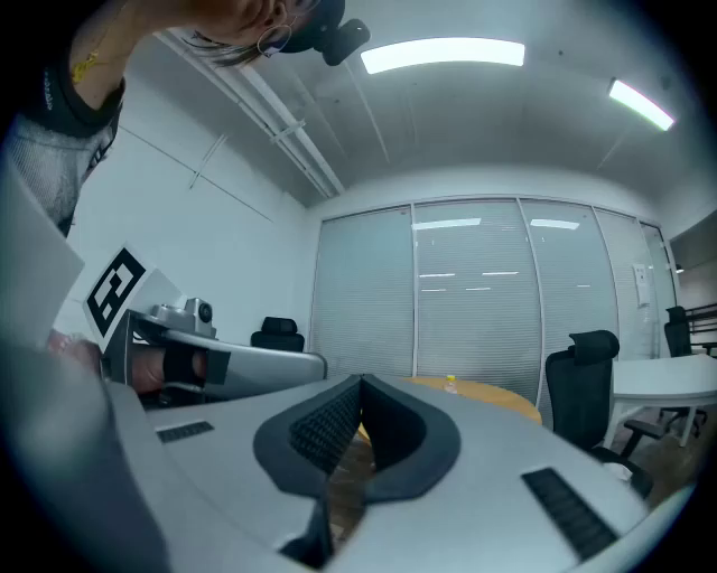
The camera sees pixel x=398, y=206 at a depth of 1716 millimeters.
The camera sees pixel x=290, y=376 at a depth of 98 millimeters.
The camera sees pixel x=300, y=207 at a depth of 2139 millimeters.
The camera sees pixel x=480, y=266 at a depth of 1294 millimeters.
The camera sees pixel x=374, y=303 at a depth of 1596 millimeters.
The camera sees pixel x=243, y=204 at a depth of 1392 millimeters.
